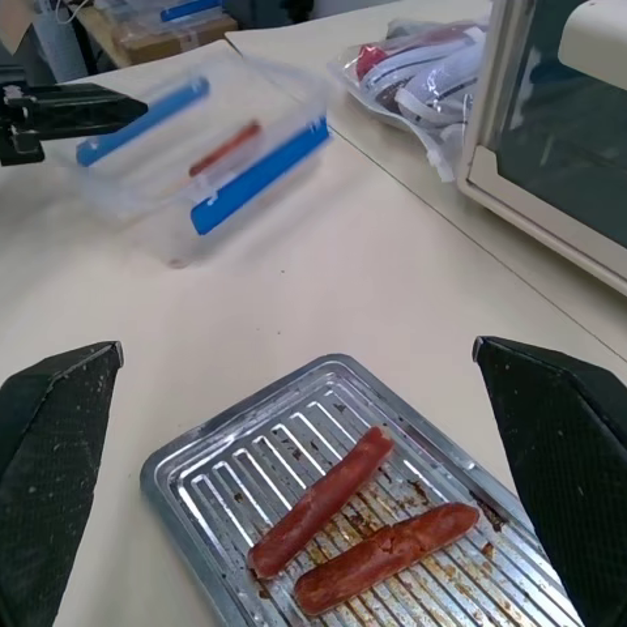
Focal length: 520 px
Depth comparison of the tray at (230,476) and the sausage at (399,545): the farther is the tray.
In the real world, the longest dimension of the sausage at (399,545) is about 3.0 inches.
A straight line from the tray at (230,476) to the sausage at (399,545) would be 3.0 inches long.
